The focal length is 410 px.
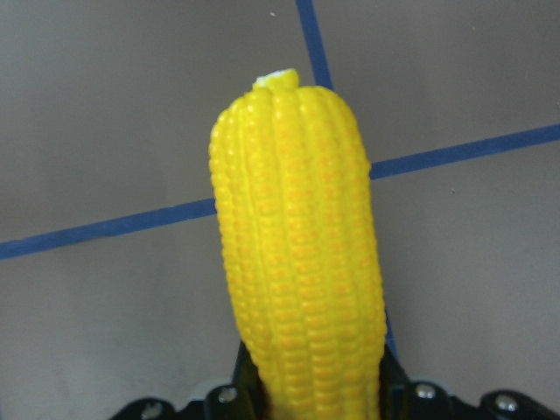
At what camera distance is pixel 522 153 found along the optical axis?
259 millimetres

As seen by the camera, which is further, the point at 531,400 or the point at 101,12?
the point at 101,12

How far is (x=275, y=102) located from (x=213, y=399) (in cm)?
8.4

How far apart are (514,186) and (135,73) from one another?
0.248 m

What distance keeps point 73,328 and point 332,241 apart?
20.3cm

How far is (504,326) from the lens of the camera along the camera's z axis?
258mm

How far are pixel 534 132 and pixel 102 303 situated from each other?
0.291 m

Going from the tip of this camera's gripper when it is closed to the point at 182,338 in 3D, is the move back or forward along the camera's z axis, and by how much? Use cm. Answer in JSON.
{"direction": "forward", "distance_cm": 8.8}

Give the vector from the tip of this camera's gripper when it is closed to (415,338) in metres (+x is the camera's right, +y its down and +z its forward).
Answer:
(0.072, 0.022, 0.095)

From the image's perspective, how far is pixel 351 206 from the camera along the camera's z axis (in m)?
0.114

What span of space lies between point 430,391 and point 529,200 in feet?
0.644

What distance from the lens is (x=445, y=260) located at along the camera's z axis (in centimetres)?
25.6

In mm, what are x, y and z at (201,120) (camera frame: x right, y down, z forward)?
(-49, -56, 250)

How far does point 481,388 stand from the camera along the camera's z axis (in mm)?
257

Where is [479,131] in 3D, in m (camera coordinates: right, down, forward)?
(0.127, -0.051, 0.259)

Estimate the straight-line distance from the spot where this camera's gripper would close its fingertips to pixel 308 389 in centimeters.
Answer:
4.7

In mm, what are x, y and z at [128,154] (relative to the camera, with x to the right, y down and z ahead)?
(-93, -35, 248)

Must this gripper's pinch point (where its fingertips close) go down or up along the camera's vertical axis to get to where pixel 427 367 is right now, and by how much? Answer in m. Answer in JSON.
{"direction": "down", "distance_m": 0.040}

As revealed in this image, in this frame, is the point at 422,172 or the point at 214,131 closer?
the point at 214,131

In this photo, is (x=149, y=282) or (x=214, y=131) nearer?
(x=214, y=131)

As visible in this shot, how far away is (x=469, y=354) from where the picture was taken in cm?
25.7

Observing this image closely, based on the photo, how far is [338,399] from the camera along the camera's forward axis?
0.115 metres

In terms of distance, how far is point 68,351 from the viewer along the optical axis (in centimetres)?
24.5

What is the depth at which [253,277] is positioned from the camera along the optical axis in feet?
0.380

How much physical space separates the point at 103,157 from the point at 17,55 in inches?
3.19
